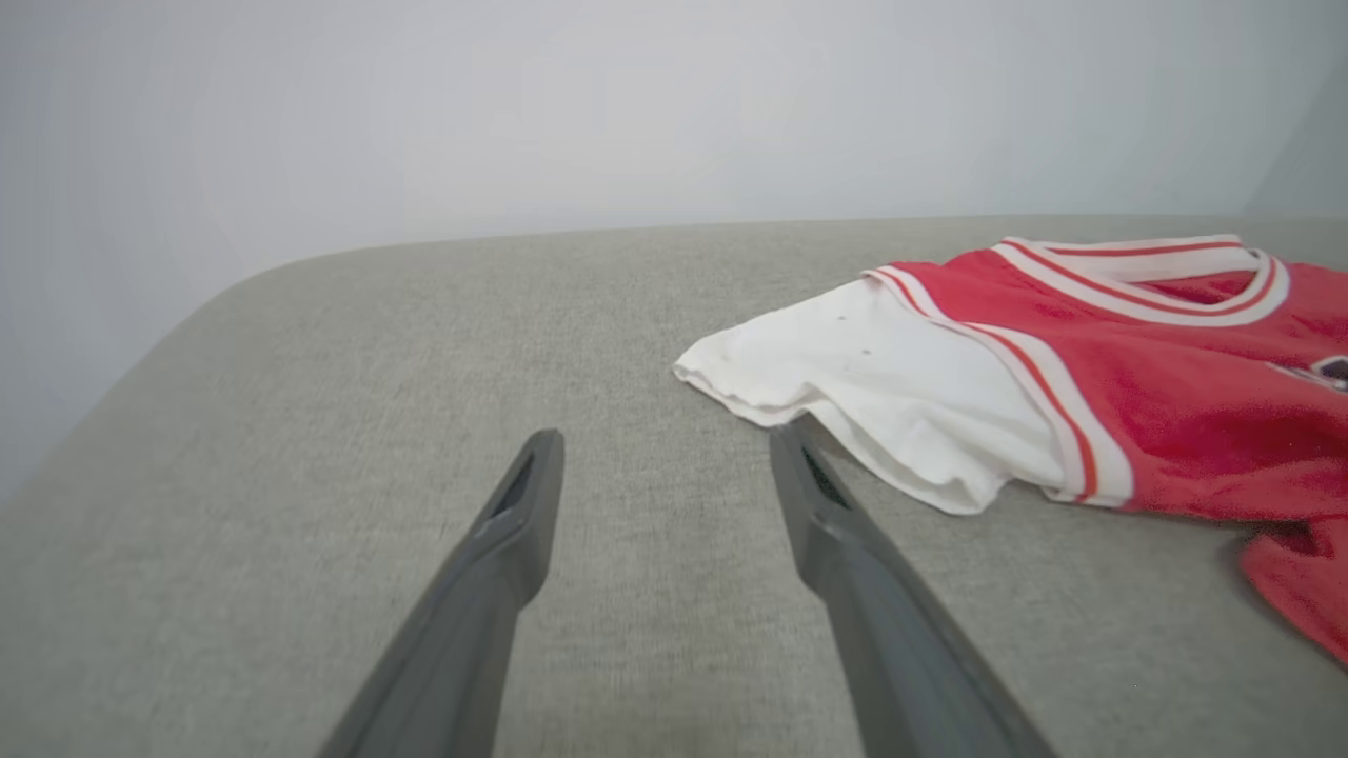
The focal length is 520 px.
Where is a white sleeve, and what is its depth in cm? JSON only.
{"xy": [839, 359], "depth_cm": 22.2}
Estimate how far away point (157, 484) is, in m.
0.214
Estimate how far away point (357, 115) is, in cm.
43.2
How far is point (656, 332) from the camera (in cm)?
26.4
